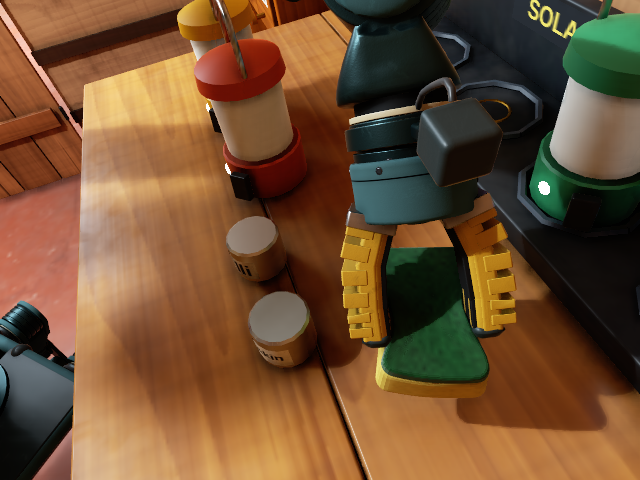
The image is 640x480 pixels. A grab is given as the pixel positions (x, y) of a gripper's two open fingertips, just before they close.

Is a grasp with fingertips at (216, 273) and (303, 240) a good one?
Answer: Yes

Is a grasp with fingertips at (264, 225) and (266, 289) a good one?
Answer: Yes

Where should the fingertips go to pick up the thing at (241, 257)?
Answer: [[225, 270], [294, 243]]

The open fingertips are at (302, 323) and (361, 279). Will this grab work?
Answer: No

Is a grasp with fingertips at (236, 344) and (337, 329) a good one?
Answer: Yes

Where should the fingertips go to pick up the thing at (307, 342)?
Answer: [[246, 354], [326, 318]]

